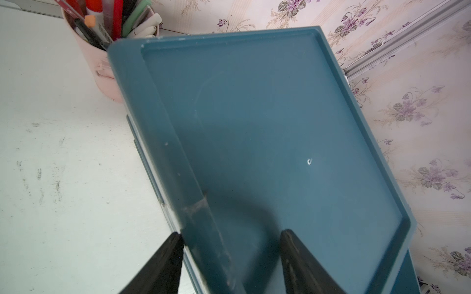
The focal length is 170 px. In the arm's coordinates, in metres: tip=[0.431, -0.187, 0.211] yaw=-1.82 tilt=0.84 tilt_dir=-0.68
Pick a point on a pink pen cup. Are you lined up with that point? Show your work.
Pink pen cup: pixel (107, 83)
Where the gripper would land if it went straight down: (233, 238)
Gap right in the image ≈ -0.121 m
Gap up in the image ≈ 0.165 m
Image right, in the arm's axes = (cos(yaw), sin(yaw)) = (cos(-1.82), sin(-1.82)) = (-0.247, -0.969)
Image up, in the arm's axes = (-sin(yaw), cos(yaw)) = (0.969, -0.247)
Move = gap right * image right + gap up * image up = -0.121 * (-0.247, -0.969) + 0.165 * (0.969, -0.247) = (0.190, 0.076) m
Goal = tip + move = (0.431, -0.187) + (0.190, 0.076) = (0.621, -0.111) m
Distance to move = sqrt(0.190^2 + 0.076^2) = 0.205 m
Lined up (within 0.02 m)? 0.205 >= 0.02, so no
